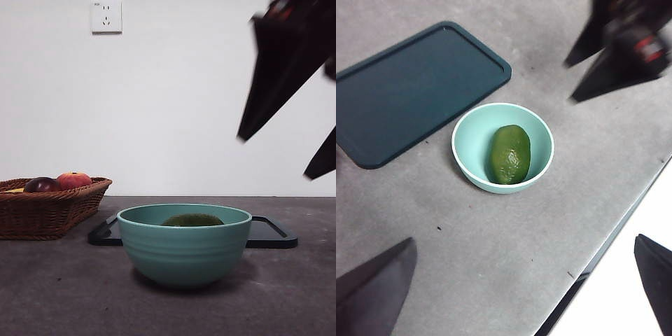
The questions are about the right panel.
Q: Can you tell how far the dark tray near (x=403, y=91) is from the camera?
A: Close to 0.471 m.
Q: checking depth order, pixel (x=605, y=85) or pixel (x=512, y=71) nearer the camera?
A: Pixel (x=605, y=85) is nearer.
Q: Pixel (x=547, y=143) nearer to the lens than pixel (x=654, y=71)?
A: no
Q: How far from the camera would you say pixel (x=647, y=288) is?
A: That's 0.107 m.
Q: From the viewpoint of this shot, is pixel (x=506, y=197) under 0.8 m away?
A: yes
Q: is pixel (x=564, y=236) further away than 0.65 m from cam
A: no
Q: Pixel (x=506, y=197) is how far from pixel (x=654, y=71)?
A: It's about 0.222 m.
